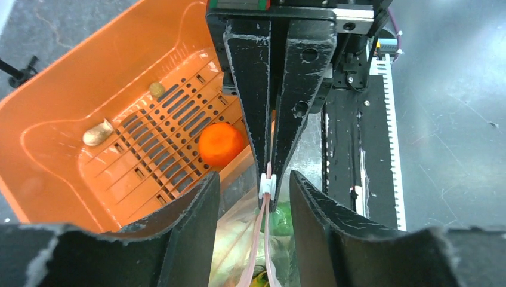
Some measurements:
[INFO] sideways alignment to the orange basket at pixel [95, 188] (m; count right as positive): -0.272
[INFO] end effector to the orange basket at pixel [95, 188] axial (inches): 5.5
